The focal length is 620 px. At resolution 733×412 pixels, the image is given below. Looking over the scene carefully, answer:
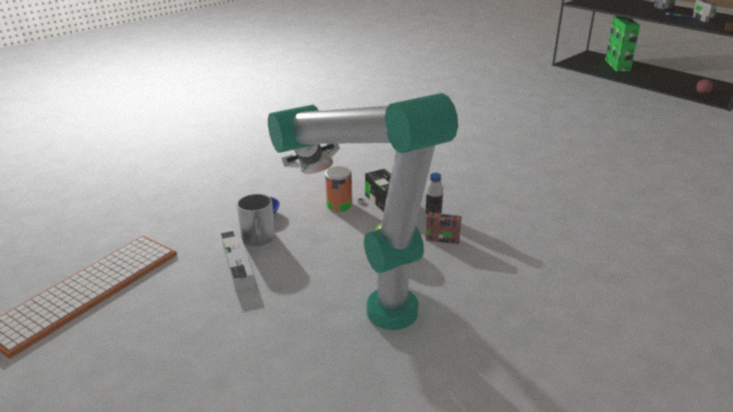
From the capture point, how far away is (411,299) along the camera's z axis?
1342mm

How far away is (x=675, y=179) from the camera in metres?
1.871

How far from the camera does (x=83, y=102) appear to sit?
8.038 ft

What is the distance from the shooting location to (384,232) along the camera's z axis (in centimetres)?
120.7

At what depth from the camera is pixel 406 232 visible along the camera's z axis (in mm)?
1190

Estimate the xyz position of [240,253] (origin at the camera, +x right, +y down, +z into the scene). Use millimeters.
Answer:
(-304, 114, 1492)

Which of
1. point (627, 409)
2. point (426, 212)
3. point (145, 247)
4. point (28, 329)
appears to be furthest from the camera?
point (426, 212)

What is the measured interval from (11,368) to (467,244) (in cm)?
105.3

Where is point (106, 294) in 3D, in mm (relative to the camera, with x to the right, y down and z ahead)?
(-590, 202, 1400)

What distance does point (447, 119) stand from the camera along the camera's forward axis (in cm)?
101.4

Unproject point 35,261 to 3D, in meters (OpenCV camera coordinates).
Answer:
(-0.824, 0.137, 1.533)

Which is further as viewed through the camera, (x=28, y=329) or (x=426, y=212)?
(x=426, y=212)

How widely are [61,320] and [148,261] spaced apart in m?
0.244

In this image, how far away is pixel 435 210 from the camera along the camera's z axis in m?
1.662

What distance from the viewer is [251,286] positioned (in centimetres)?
143.3

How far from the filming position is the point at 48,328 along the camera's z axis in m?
1.303

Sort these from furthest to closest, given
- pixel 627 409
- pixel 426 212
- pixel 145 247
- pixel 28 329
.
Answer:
1. pixel 426 212
2. pixel 145 247
3. pixel 28 329
4. pixel 627 409

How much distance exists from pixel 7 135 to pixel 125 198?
72.6 cm

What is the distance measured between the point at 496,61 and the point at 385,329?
1.889m

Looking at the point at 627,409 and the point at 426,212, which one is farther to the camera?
the point at 426,212

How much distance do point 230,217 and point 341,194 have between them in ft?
1.031

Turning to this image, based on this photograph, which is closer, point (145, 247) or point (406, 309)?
point (406, 309)

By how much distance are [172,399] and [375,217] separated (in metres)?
0.743
